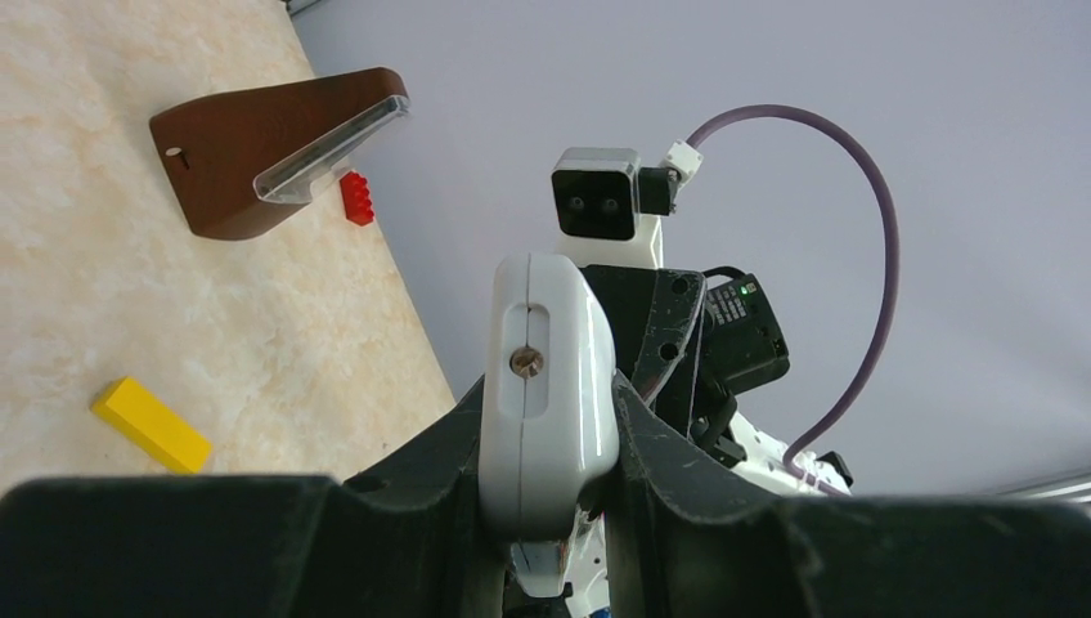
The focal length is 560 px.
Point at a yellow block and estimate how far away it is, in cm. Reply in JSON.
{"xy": [126, 406], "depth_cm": 34.5}
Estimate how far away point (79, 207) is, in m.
0.372
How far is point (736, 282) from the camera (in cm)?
33.8
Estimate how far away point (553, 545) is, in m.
0.090
